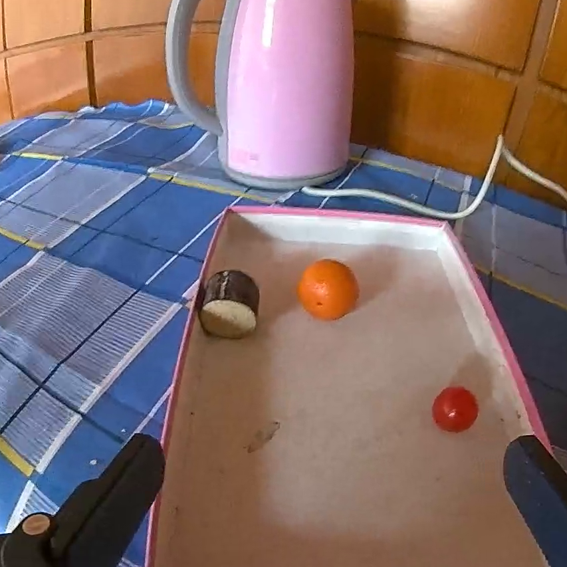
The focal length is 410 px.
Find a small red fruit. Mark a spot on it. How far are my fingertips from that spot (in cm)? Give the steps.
Where the fingertips would meet: pixel (332, 423), depth ≈ 13.1 cm
Small red fruit: pixel (454, 409), depth ≈ 20.4 cm
Ahead = object depth - fingertip depth = 20.4 - 13.1 = 7.3 cm
Right of the fingertips ≈ 6.4 cm
Down from the fingertips ≈ 1.4 cm
Total distance = sqrt(ahead^2 + right^2 + down^2) = sqrt(7.3^2 + 6.4^2 + 1.4^2) = 9.8 cm
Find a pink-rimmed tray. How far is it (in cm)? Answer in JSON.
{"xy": [486, 316], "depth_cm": 25.4}
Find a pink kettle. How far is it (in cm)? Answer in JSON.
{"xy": [280, 70], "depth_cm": 31.9}
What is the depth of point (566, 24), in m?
0.332
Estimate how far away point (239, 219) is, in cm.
31.4
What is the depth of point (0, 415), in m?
0.179
